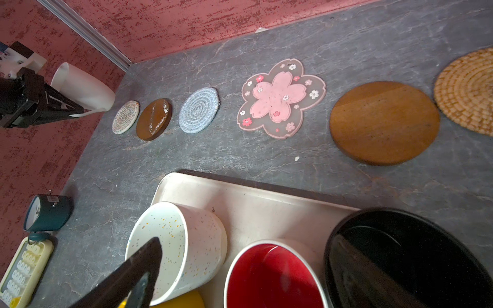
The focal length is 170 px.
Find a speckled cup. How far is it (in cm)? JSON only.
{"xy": [176, 240], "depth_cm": 25.9}
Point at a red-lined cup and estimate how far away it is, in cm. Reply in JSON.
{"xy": [272, 275], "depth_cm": 20.2}
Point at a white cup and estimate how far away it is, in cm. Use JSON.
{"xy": [83, 89], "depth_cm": 38.6}
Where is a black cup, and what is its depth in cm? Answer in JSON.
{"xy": [413, 253], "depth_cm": 15.3}
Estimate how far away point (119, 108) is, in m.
0.556
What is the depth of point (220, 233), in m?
0.228
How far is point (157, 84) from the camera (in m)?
0.509
